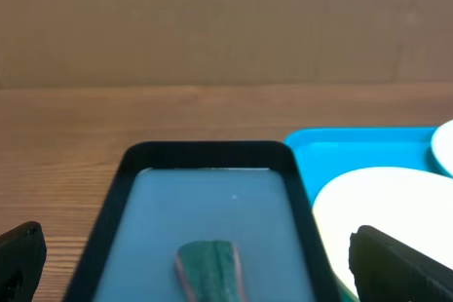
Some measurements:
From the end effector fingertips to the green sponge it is 16.3 centimeters.
